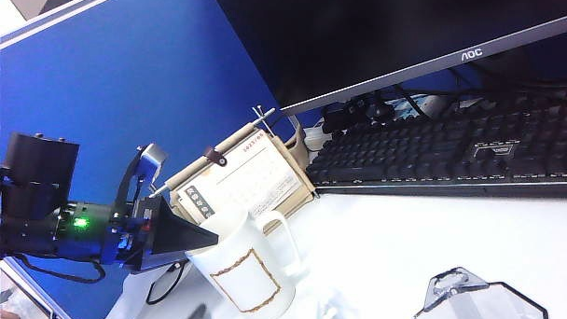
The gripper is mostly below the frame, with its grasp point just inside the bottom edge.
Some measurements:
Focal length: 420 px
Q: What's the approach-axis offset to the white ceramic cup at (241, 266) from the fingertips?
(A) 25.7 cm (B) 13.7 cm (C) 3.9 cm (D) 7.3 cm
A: A
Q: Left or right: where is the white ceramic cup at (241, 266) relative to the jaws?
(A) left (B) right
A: A
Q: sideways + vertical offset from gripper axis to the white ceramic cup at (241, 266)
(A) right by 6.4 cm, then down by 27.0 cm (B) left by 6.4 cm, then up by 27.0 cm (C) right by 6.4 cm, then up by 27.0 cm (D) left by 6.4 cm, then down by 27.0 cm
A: D
